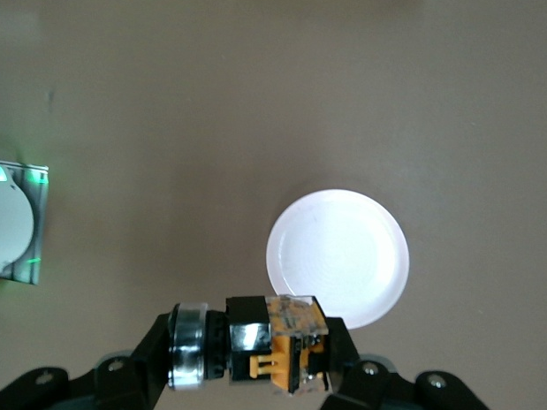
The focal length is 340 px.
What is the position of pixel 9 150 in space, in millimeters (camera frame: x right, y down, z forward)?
(-441, -91, 571)

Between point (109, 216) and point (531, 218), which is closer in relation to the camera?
point (531, 218)

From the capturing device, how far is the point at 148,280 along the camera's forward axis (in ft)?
1.711

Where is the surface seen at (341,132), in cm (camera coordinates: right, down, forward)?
(9.2, -9.9, 46.2)

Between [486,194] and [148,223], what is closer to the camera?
[486,194]

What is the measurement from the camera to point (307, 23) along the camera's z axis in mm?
469

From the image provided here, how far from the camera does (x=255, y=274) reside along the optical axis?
0.488 m

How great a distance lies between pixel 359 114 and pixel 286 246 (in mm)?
203

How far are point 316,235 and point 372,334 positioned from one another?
153mm

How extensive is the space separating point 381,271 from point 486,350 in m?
0.165

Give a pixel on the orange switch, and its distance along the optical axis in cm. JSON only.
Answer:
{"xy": [284, 347], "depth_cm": 13.1}

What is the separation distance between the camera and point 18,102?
0.565 meters

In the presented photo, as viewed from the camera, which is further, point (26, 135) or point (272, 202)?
point (26, 135)

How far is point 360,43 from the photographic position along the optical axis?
456 millimetres

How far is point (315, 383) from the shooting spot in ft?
0.444

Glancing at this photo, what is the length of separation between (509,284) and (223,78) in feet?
1.548

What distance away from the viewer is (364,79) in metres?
0.456

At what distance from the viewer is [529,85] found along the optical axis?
41.7 centimetres
